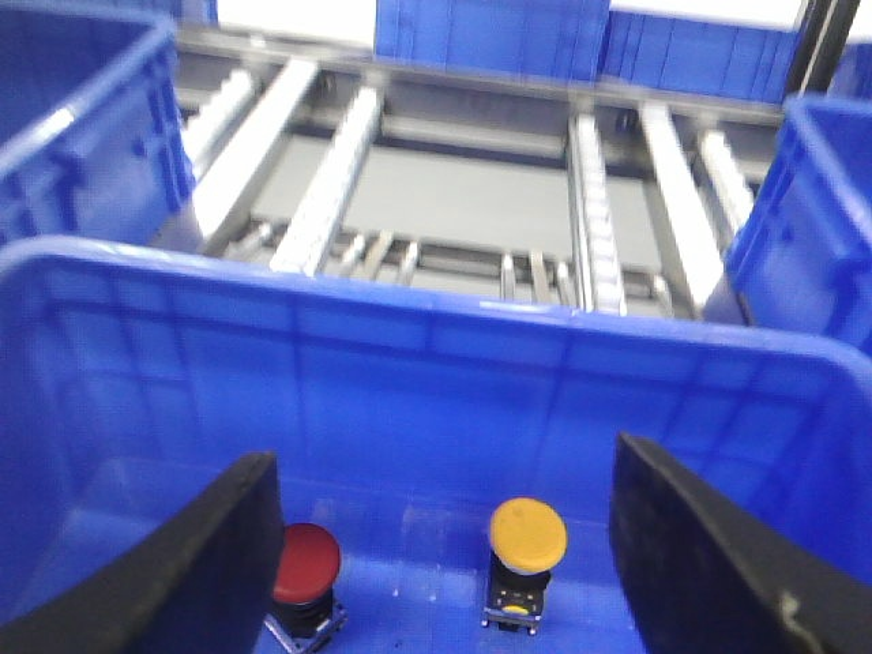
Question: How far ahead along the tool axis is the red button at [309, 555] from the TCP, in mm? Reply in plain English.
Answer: The approach-axis offset between the TCP and the red button at [309, 555] is 150 mm.

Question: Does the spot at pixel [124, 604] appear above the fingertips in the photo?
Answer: No.

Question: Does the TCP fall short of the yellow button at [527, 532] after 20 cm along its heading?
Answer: No

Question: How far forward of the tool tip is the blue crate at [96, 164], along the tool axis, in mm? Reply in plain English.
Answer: Ignoring sideways offset, the blue crate at [96, 164] is ahead of the fingertips along the gripper's axis by 368 mm.

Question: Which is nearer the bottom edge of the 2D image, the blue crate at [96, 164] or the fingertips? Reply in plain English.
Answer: The fingertips are nearer the bottom of the 2D image than the blue crate at [96, 164].

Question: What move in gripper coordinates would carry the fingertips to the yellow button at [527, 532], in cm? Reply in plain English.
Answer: The fingertips will meet the yellow button at [527, 532] after a gripper-frame move of 4 cm to the right, 14 cm down and 16 cm forward.

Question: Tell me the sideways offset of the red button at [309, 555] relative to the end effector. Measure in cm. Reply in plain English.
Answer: Seen from the wrist camera, the red button at [309, 555] is offset from the fingertips by 6 cm to the left.

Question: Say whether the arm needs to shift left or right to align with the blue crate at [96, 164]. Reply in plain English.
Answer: To bring the tool in line with the blue crate at [96, 164], nudge it left.

